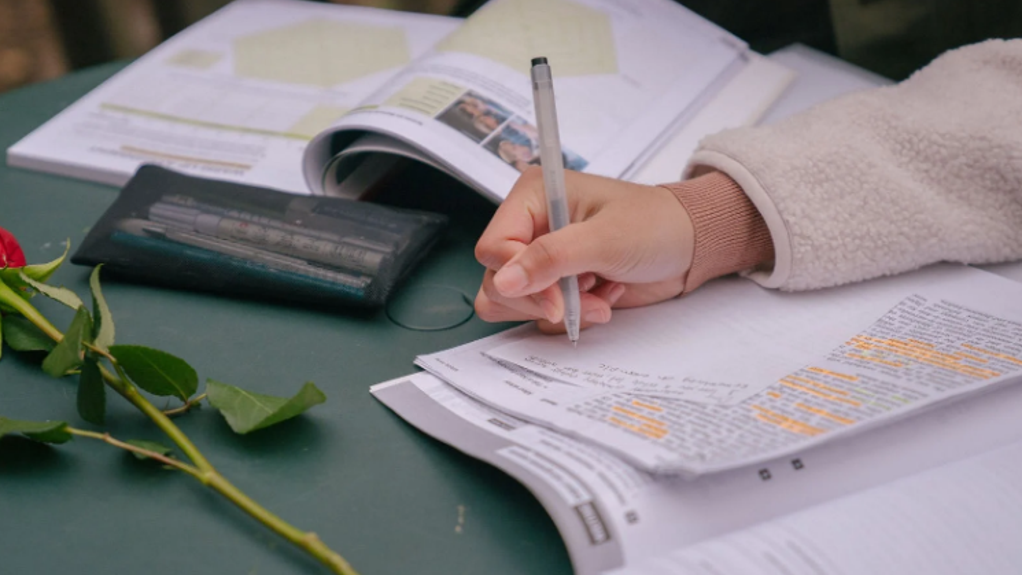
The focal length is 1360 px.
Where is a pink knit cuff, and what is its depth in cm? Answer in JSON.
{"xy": [722, 228], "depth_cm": 64.6}
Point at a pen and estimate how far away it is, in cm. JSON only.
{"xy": [553, 176], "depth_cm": 60.7}
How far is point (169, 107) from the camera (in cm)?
83.3
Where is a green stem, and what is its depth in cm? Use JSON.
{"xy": [243, 498], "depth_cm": 53.7}
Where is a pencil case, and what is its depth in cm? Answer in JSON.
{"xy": [255, 240], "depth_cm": 66.9}
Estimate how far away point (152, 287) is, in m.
0.680
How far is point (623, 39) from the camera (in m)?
0.817
